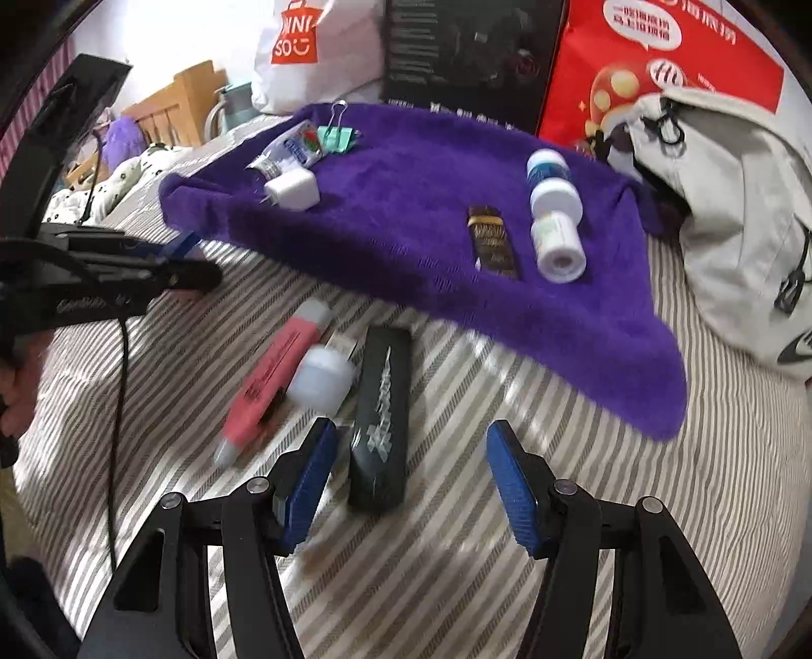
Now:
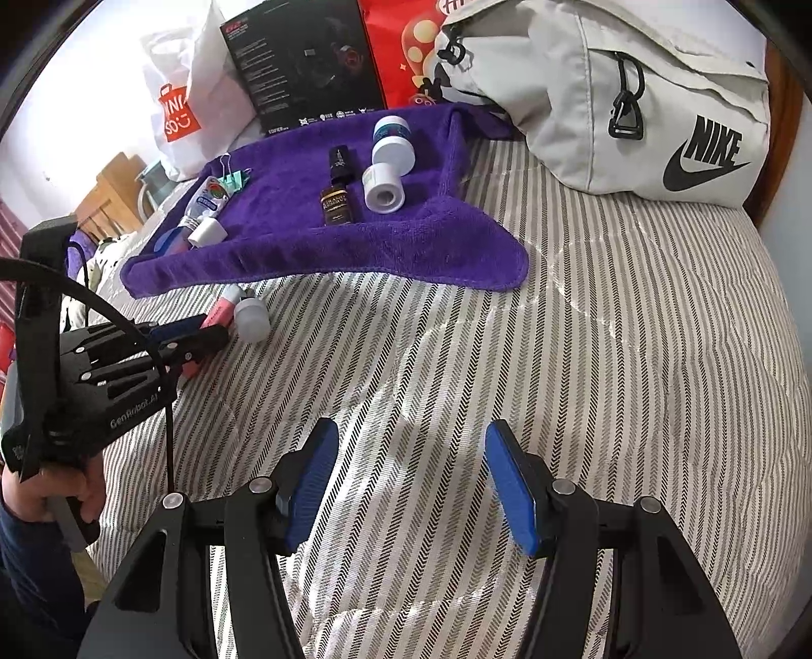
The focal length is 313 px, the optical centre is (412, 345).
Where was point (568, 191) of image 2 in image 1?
[704, 327]
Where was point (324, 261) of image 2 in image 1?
[477, 320]
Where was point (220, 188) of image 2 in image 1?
[315, 139]
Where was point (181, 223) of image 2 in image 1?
[256, 163]
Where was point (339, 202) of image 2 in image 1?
[498, 236]
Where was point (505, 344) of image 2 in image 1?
hidden
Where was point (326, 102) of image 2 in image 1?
[468, 97]
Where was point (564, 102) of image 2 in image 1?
[755, 253]
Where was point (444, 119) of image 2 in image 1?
[615, 189]
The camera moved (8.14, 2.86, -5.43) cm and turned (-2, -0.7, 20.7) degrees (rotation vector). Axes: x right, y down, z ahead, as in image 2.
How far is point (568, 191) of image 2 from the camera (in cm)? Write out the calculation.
Match in image 1: (704, 327)
Lens distortion: too large to triangulate
Depth by eye ≈ 21.3 cm
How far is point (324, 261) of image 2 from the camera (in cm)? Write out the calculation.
Match in image 1: (477, 320)
Lens distortion: small
Without the rotation = (477, 320) rotated by (2, 0.7, -20.7) degrees = (466, 287)
Shift in x = 466 - 324 = 142 px
Pixels from centre = 466 - 412 = 54 px
Depth = (focal length × move right - pixels from centre × move ahead) / shift = (313 × 8.14 - 54 × (-5.43)) / 142 = (2547.82 - (-293.22)) / 142 = 2841.04 / 142 = 20.0 cm
